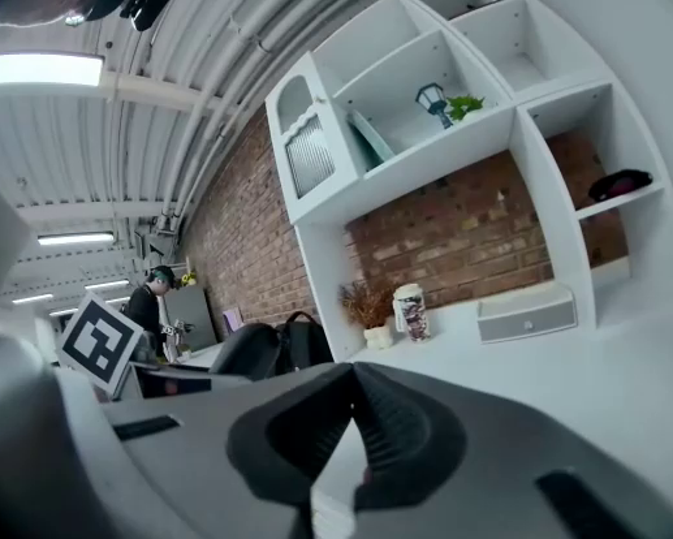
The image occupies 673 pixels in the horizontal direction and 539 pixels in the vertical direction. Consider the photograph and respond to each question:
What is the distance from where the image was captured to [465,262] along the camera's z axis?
0.606m

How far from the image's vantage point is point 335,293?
0.703 meters

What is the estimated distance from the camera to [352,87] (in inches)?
18.30

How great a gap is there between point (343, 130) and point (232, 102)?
1.418 metres

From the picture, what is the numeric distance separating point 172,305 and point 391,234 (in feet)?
8.146

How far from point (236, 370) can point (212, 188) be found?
2.336m

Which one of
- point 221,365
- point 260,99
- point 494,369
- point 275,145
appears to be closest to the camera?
point 221,365

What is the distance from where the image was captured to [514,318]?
0.354 meters

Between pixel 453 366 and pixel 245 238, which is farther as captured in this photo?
pixel 245 238

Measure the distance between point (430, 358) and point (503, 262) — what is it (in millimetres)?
407

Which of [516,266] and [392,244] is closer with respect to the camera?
[516,266]

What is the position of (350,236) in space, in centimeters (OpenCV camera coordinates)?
(6.5, -15.2, 88.8)

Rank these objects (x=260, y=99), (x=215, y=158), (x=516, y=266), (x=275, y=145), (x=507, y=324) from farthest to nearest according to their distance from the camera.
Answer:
(x=215, y=158) > (x=260, y=99) > (x=275, y=145) > (x=516, y=266) > (x=507, y=324)

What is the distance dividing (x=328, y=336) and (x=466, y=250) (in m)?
0.559

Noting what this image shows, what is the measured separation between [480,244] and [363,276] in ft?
1.622

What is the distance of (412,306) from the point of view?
56.7 centimetres

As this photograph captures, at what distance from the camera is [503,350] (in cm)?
34.6

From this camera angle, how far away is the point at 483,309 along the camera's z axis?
1.497 ft

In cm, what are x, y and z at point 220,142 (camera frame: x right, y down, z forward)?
(-106.0, -111.7, 145.1)

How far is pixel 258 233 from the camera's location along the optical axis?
1.367m

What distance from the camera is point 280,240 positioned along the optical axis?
121.3 centimetres

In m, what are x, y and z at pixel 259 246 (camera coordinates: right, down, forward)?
(-0.552, -0.160, 1.370)
